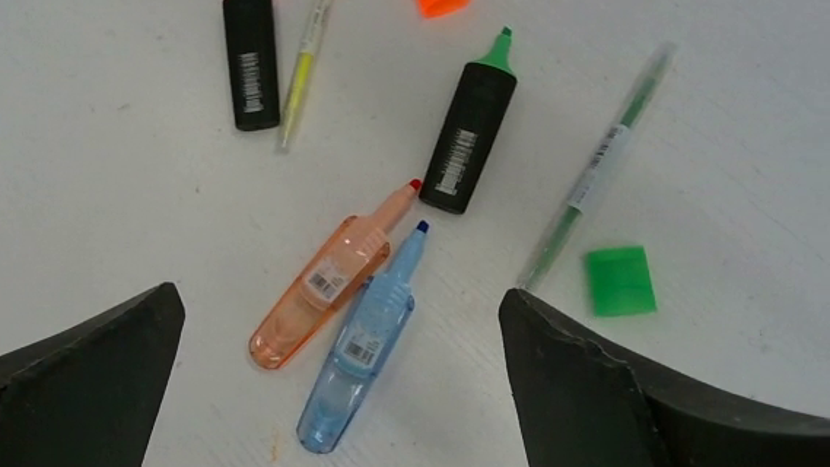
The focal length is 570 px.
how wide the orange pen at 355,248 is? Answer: ~0.026 metres
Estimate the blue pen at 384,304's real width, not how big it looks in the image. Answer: ~0.024 metres
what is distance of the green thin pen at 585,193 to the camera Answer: ~0.274 metres
